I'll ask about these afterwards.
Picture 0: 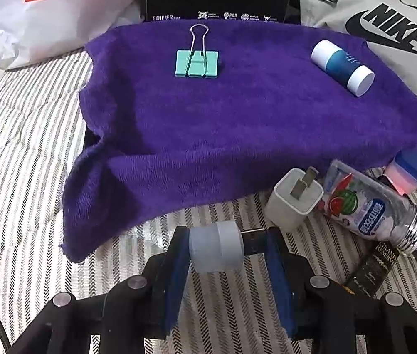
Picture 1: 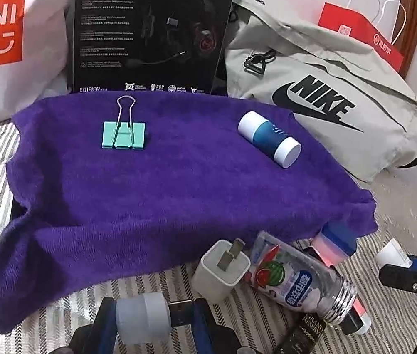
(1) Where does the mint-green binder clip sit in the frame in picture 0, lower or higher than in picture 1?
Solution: higher
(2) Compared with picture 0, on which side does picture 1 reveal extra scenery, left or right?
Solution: right
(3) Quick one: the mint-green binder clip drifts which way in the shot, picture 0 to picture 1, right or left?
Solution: left
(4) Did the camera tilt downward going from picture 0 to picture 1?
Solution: no
